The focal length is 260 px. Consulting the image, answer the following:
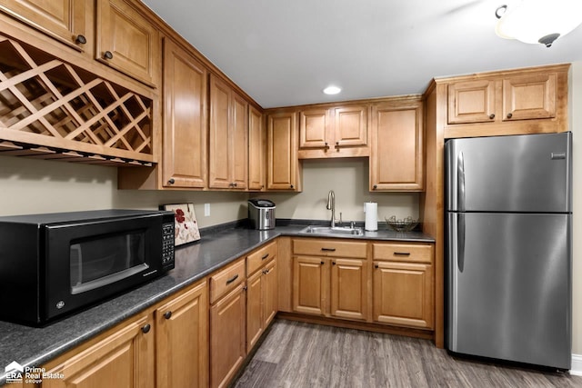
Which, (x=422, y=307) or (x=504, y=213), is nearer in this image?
(x=504, y=213)

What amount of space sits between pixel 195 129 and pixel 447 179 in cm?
195

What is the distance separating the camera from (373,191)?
274 centimetres

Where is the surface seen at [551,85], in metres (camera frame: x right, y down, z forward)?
(1.98, -0.82, 2.01)

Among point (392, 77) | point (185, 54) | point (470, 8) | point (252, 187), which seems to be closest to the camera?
point (470, 8)

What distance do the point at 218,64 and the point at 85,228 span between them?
1.53 meters

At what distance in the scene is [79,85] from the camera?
111 cm

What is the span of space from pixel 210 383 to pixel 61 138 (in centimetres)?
139

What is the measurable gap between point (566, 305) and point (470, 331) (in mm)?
645

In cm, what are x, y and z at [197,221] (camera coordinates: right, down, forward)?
(-83, 24, 235)

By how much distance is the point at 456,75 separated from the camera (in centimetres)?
215

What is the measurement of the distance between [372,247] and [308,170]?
122cm

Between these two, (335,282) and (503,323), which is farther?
(335,282)

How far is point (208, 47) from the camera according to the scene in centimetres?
175

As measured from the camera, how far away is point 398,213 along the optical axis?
290 centimetres

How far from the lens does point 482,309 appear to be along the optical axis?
6.52ft

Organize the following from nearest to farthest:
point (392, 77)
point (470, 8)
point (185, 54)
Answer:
point (470, 8) → point (185, 54) → point (392, 77)

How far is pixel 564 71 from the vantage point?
199 cm

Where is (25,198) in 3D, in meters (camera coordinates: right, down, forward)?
(-1.15, 0.02, 1.14)

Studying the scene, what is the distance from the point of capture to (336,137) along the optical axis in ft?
9.21

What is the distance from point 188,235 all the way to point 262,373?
45.1 inches

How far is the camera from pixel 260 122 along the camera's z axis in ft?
9.82

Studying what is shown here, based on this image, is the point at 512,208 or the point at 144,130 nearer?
the point at 144,130
